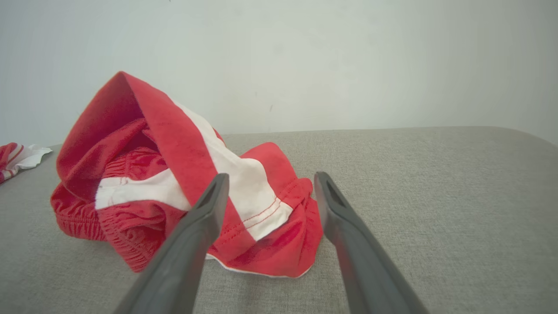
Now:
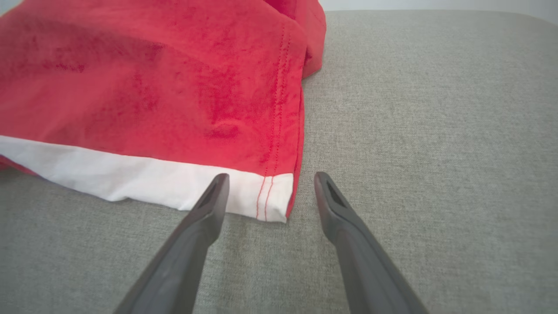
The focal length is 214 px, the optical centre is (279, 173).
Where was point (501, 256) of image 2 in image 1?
out of view
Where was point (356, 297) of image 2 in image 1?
on the gripper
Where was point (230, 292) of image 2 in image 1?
out of view
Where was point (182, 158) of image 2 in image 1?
out of view
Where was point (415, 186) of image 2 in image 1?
out of view
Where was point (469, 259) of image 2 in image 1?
out of view
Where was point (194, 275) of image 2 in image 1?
on the gripper
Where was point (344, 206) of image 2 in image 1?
on the gripper
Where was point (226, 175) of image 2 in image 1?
on the gripper
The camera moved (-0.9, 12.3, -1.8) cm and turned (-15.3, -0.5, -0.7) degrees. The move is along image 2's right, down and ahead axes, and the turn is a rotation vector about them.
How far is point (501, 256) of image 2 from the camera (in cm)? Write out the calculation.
Same point in image 1: out of view, so can't triangulate
Estimated depth ~ 10.0 cm
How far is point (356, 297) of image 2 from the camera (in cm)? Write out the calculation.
Same point in image 1: it moves with the camera, so can't triangulate
Estimated depth ~ 6.5 cm
